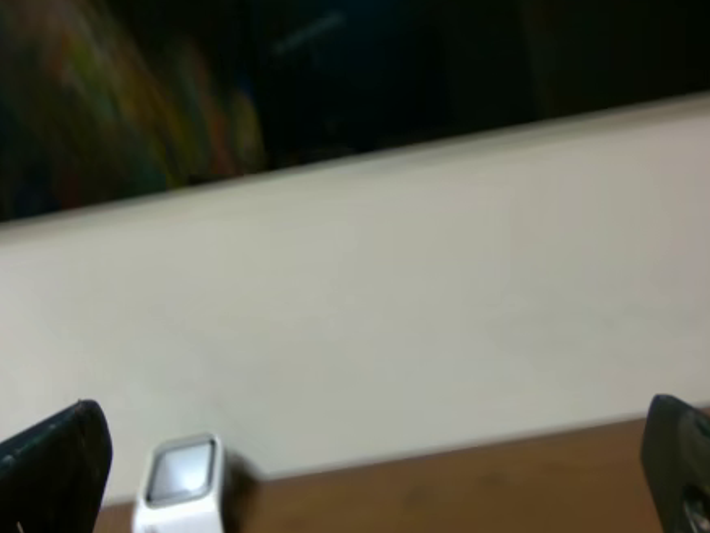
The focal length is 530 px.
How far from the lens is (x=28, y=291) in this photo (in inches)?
25.79

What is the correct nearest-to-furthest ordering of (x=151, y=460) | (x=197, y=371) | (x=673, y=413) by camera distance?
(x=673, y=413), (x=151, y=460), (x=197, y=371)

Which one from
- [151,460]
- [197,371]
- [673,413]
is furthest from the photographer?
[197,371]

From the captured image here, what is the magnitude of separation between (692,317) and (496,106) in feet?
1.16

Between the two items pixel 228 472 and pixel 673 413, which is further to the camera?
pixel 228 472

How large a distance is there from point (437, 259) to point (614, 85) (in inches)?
12.06

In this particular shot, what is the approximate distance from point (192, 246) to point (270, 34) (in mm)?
275

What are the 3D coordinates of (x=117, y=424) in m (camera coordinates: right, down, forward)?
(-0.300, 0.201, 0.678)

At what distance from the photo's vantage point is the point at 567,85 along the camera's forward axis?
633 millimetres

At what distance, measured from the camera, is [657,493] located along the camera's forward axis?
9.3 cm

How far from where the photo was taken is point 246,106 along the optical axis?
65.3 cm

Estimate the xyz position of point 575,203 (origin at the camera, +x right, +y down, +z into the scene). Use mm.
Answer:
(261, -74, 611)

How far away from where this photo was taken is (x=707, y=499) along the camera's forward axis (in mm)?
82

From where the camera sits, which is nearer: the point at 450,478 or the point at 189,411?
the point at 450,478

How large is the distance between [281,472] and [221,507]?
0.476ft

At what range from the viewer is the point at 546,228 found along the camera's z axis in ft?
2.02

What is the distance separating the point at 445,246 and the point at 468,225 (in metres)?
0.04

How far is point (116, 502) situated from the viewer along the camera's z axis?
2.282 ft

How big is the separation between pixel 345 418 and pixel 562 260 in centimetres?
32.9

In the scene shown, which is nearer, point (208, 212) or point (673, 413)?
point (673, 413)

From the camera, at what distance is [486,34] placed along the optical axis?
62.9cm

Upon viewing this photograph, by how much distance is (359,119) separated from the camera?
650 millimetres

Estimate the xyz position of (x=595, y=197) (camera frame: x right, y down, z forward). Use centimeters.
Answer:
(28.3, -8.1, 60.9)
